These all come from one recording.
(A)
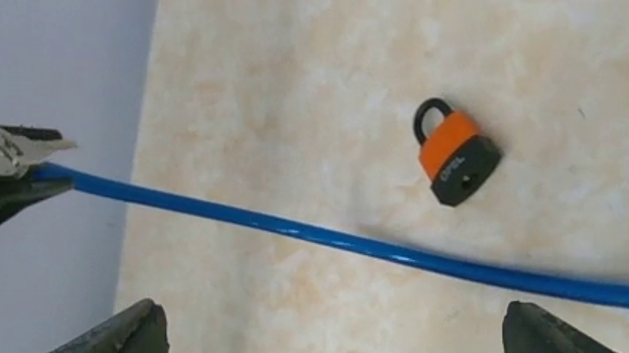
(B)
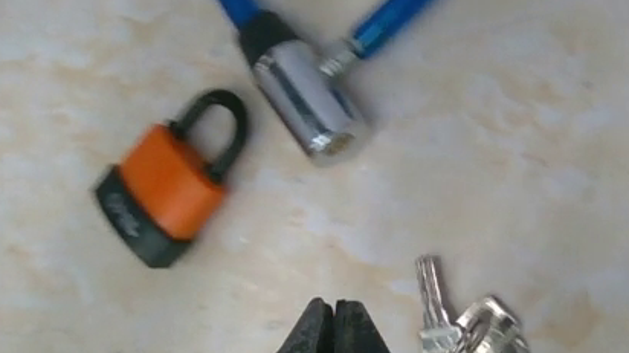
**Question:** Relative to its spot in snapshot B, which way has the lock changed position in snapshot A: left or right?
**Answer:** right

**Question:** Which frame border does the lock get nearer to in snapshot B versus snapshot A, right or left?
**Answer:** left

